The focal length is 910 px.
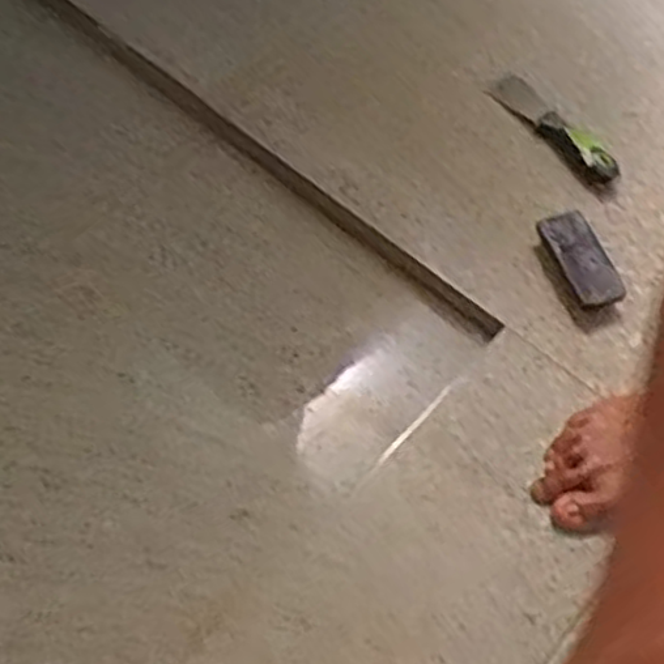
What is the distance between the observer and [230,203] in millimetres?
935

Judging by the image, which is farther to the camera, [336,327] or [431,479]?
[336,327]

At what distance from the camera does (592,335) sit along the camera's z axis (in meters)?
0.84

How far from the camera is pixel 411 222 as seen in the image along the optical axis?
2.956 ft

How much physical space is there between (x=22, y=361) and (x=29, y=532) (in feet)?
0.53

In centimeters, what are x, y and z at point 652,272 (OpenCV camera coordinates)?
(31.5, -5.8, 87.4)

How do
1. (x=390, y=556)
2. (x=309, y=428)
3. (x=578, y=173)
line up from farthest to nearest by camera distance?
(x=578, y=173) > (x=309, y=428) > (x=390, y=556)

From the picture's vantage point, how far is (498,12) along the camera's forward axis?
41.79 inches

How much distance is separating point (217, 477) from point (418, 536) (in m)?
0.18

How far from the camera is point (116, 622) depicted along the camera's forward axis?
713mm

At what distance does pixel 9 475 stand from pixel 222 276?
0.27m

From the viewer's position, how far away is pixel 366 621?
695mm

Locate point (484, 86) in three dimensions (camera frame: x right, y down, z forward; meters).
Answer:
(0.166, -0.267, 0.980)

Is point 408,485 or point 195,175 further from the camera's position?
point 195,175

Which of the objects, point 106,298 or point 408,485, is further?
point 106,298

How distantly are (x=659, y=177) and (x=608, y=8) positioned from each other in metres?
0.28

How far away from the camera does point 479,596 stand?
0.71 m

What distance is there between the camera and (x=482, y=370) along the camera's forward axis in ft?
2.63

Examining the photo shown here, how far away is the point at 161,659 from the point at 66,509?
0.15 m

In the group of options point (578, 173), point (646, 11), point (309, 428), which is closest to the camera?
point (309, 428)

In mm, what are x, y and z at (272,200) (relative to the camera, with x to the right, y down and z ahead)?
(-61, -135, 936)

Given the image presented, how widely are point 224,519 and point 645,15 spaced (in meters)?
0.80

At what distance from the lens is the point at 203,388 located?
822 mm
